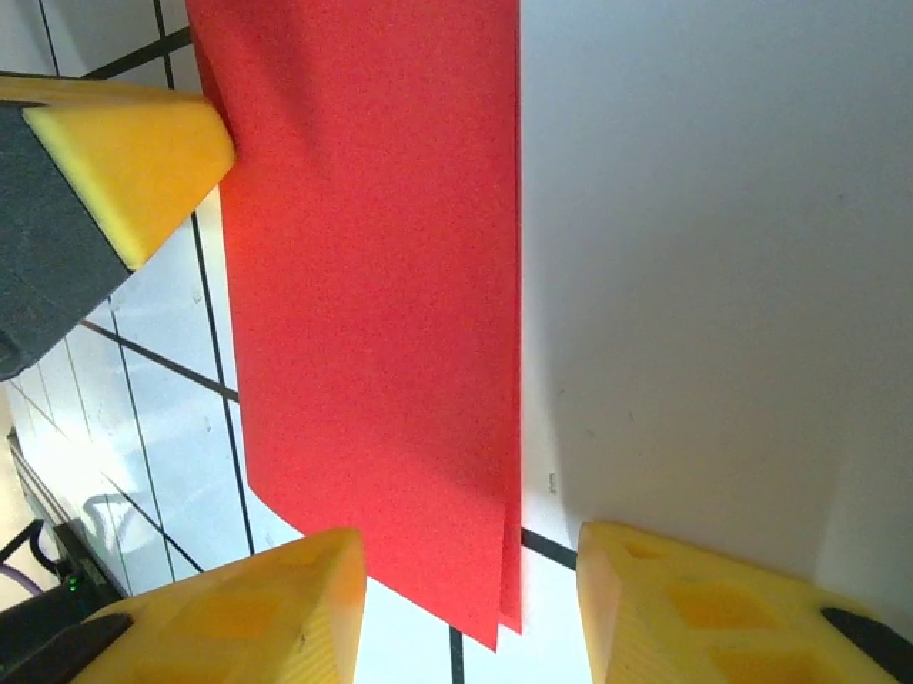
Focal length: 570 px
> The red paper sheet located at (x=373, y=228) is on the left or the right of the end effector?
left
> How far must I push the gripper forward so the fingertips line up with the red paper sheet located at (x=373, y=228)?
about 0.042 meters
